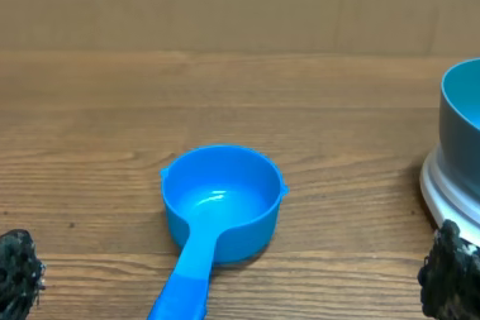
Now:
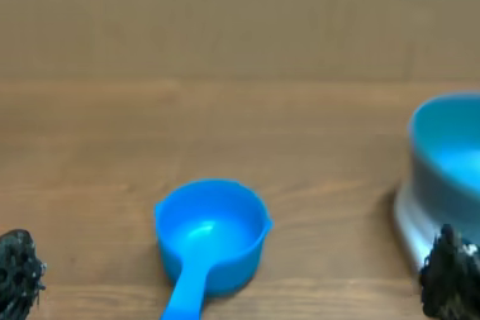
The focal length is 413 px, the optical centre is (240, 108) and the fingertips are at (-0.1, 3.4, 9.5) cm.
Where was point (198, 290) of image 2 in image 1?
[205, 261]
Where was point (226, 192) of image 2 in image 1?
[237, 159]
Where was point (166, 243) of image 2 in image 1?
[173, 211]
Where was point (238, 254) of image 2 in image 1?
[250, 221]
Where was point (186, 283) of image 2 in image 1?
[192, 254]
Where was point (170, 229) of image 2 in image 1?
[177, 197]
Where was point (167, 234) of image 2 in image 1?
[174, 202]
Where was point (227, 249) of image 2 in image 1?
[238, 217]
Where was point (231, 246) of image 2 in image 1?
[242, 213]
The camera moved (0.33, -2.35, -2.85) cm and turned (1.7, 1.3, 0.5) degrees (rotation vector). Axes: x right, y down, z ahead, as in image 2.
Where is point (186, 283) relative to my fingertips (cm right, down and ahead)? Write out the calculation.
In image 1: (192, 254)
Lens distortion: small, but there's too little parallax to triangulate reliably
Depth ≈ 26.9 cm
Right of the camera = (x − centre x) × depth / focal length = (186 − 240) × 26.9 / 413 = -3.5 cm
Down from the camera = (y − centre y) × depth / focal length = (283 − 108) × 26.9 / 413 = 11.4 cm
From the fingertips = (right, down, depth) − fingertips = (-3.5, 11.4, 26.9) − (-0.1, 3.4, 9.5) = (-3.4, 8.0, 17.4) cm
Between the fingers? no
